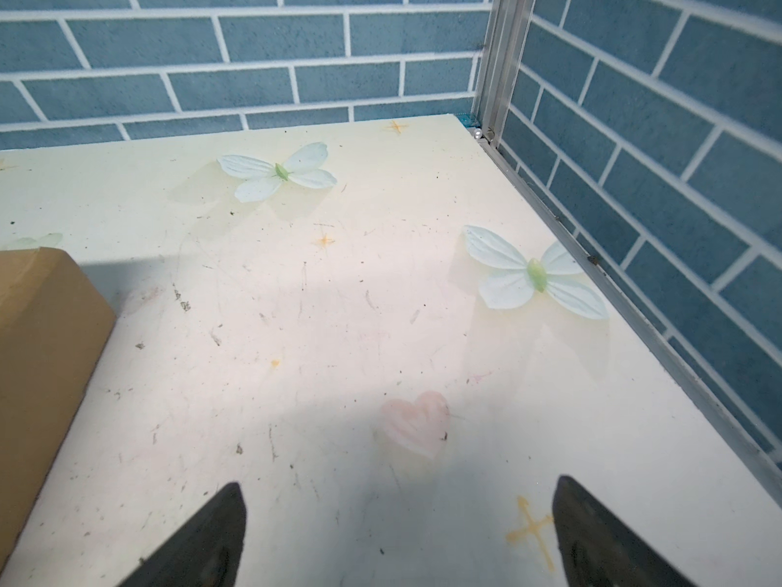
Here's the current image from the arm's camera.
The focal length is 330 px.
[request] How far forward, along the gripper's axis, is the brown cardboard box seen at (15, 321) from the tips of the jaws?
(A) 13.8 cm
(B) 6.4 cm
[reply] B
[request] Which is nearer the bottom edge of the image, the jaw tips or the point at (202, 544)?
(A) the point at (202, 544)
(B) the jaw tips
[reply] A
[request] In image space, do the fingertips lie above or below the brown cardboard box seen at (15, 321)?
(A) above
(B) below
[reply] B
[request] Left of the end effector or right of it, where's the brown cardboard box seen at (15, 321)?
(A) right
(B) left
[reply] B
